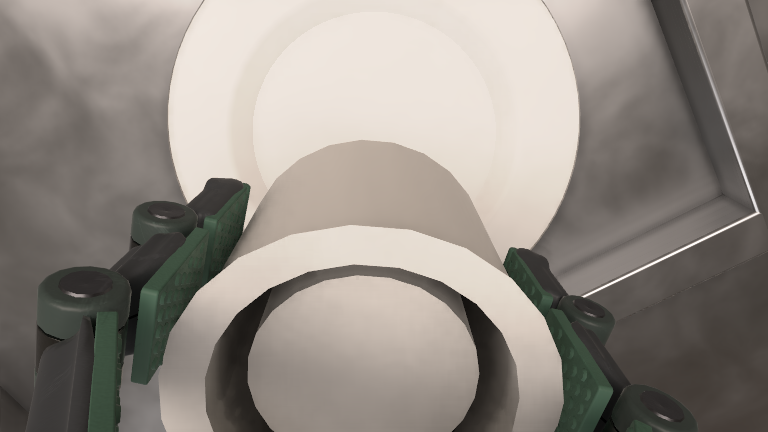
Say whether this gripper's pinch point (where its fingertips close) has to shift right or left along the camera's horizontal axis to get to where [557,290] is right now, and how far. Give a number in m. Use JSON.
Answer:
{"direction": "right", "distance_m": 0.054}

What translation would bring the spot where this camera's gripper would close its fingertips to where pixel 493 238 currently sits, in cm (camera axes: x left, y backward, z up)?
(-7.8, -19.7, 0.1)

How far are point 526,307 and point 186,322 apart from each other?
0.247 ft

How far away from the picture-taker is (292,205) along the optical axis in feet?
0.47

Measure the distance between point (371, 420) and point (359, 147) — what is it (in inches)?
3.43

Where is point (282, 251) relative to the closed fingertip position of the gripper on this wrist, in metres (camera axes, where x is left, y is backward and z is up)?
(0.019, 0.058, 0.009)

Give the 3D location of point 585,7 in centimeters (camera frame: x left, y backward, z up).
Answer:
(-12.3, -32.8, 12.7)

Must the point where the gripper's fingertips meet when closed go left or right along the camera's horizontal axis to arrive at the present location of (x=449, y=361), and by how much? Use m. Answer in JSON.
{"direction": "right", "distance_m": 0.020}

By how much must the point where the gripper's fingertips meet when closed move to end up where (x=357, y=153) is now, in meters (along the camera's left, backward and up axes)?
(0.006, -0.004, 0.037)

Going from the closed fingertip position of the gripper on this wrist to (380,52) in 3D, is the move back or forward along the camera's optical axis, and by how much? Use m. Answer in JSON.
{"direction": "forward", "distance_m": 0.161}

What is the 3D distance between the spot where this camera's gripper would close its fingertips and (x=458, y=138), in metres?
0.20

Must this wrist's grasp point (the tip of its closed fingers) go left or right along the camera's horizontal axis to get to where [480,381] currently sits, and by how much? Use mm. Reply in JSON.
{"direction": "right", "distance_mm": 32}

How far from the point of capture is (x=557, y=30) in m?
0.32

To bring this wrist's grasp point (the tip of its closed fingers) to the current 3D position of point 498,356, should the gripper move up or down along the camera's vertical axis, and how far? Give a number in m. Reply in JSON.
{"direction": "down", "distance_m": 0.023}

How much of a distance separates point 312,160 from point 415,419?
0.09 m

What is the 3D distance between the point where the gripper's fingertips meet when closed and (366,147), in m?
0.04

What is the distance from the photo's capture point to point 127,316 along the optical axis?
0.11m

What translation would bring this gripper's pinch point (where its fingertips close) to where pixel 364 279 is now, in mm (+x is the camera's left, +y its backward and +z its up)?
(2, 42, 1)

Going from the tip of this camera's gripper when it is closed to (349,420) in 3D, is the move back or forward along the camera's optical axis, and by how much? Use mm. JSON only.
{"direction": "back", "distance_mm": 27}

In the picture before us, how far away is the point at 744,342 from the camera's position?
0.42 meters
